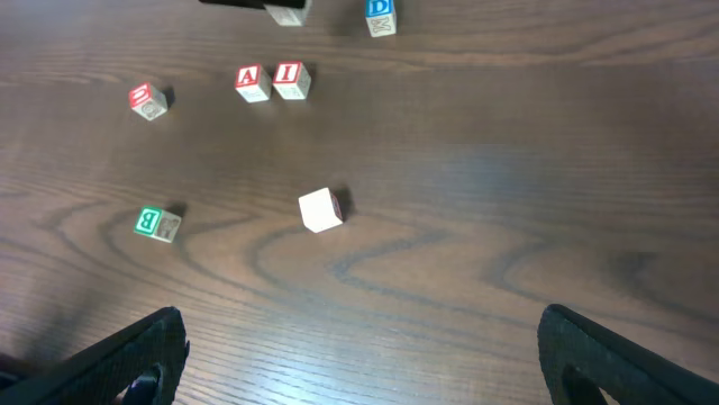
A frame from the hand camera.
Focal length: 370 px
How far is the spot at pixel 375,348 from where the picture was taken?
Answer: around 31.5 centimeters
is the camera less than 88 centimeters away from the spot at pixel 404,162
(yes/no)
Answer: yes
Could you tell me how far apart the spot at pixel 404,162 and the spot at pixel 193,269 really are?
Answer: around 25.0 centimeters
